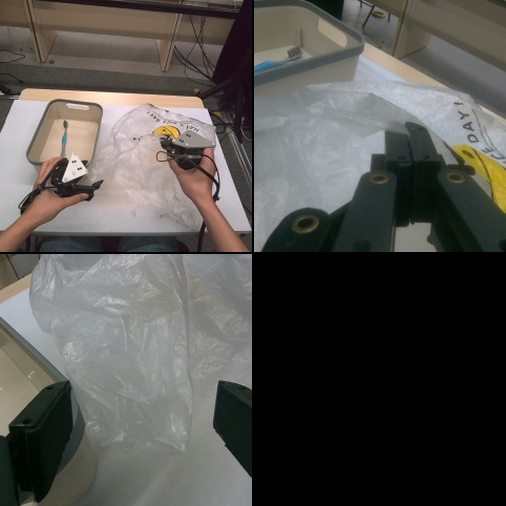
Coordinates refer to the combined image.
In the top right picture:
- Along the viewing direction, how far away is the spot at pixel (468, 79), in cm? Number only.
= 197.1
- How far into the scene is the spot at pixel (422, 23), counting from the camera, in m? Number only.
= 1.604
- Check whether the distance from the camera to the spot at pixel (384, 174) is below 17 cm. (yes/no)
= Yes.
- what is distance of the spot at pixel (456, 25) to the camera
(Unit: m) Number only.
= 1.475
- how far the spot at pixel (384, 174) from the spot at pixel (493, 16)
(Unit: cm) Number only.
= 156.4
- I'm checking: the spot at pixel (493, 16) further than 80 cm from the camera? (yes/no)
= Yes.
